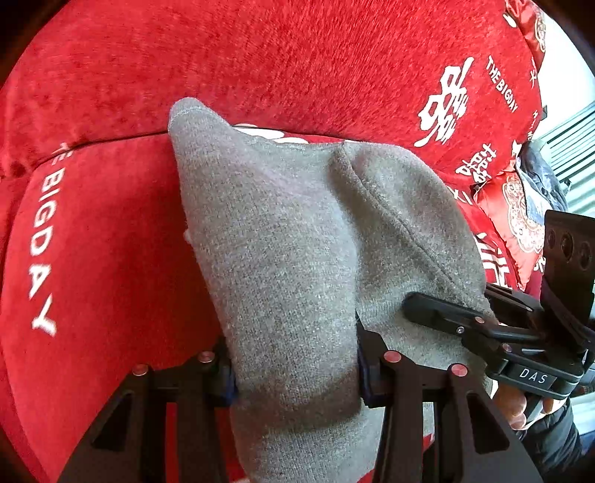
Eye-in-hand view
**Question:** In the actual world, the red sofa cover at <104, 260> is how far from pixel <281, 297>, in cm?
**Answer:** Looks like 16.4 cm.

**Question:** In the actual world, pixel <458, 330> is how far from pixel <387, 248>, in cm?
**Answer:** Looks like 6.8 cm.

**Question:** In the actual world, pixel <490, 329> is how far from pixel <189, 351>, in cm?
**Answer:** Looks like 18.7 cm.

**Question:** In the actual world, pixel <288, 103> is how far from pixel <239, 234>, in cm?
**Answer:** Looks like 20.5 cm.

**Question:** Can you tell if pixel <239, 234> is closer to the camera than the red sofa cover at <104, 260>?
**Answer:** Yes

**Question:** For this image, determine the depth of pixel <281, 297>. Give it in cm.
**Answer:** Roughly 8.5 cm.

